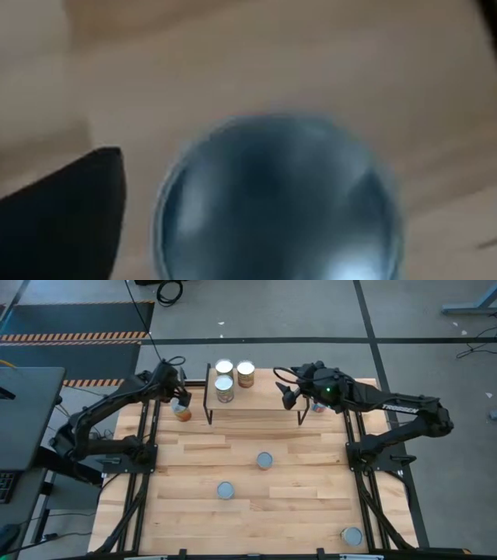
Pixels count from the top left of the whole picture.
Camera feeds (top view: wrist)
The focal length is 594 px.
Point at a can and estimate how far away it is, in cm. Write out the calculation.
Position in the image: (275, 225)
Opposite edges: (157, 275), (393, 200)
Apparent size = sqrt((393 - 157)^2 + (275 - 200)^2) = 248 px
Physical size: about 6.7 cm
Distance from the camera = focal length * physical size / apparent size = 594 * 6.7 / 248 = 16.0 cm
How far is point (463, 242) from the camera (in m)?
0.256
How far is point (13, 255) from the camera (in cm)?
6.8
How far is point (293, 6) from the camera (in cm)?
26.5
